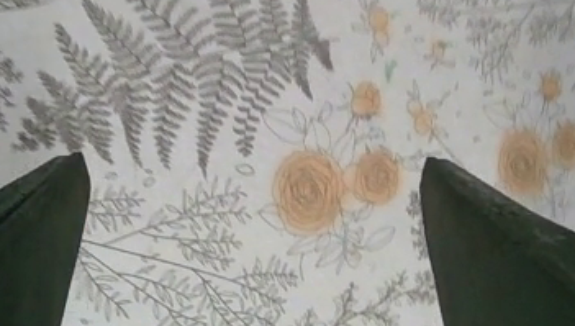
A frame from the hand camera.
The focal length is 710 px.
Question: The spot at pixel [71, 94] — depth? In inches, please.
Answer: approximately 11.3 inches

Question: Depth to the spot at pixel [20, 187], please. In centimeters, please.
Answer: approximately 12.2 centimeters

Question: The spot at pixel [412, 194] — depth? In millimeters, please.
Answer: approximately 377 millimeters

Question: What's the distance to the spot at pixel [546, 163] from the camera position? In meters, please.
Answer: approximately 0.430 meters

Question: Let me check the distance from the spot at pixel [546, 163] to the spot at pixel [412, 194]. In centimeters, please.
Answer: approximately 10.5 centimeters

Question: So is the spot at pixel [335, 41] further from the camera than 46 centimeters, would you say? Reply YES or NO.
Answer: NO

